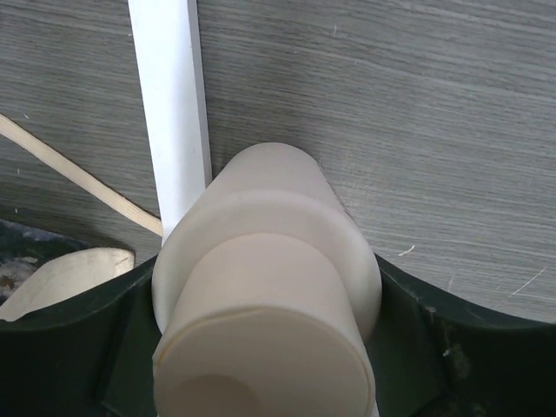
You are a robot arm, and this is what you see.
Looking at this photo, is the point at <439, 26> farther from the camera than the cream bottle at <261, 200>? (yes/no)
yes
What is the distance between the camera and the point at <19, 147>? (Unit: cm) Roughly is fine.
Roughly 20 cm.
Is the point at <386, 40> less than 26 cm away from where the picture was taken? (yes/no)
yes
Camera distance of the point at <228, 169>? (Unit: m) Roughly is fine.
Roughly 0.16 m.
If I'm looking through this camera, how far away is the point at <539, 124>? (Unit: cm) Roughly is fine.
About 20 cm from the camera.
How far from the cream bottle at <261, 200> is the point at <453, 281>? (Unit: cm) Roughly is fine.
Around 19 cm, point to point.
